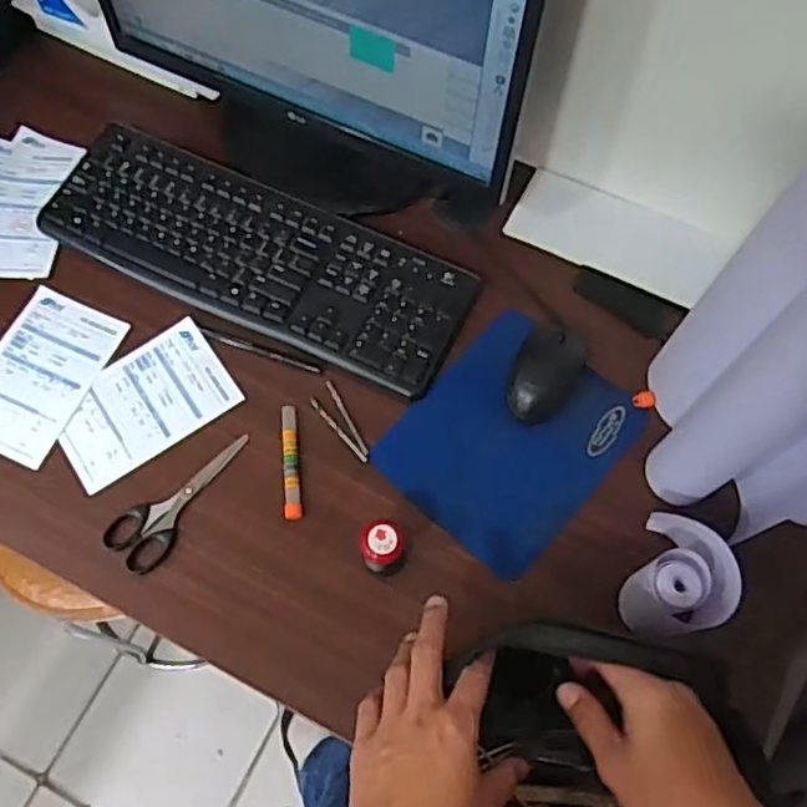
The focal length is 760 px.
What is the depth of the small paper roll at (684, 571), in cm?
62.3
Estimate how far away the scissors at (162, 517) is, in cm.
68.6
